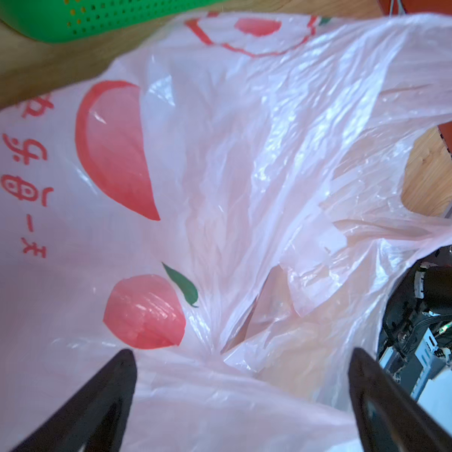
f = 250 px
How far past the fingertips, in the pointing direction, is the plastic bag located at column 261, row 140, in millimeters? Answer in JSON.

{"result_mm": 53}

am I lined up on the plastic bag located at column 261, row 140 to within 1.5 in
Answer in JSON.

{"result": false}

